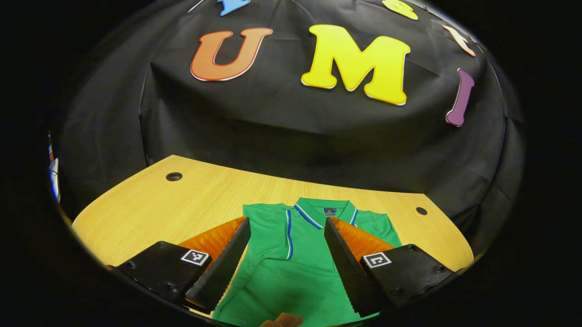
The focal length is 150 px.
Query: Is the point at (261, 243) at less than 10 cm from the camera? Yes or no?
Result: no
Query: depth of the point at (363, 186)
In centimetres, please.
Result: It's about 44.2 cm away.
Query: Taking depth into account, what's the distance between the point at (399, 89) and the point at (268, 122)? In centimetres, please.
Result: The distance is about 41.2 cm.
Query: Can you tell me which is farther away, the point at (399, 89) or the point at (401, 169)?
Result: It's the point at (401, 169).
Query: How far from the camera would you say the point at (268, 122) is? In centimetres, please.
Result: Around 39.9 cm.
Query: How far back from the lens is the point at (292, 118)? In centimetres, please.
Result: About 38.8 cm from the camera.
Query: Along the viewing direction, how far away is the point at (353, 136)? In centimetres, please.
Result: The point at (353, 136) sits about 37.5 cm away.
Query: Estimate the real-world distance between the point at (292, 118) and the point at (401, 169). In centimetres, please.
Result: Roughly 39.8 cm.
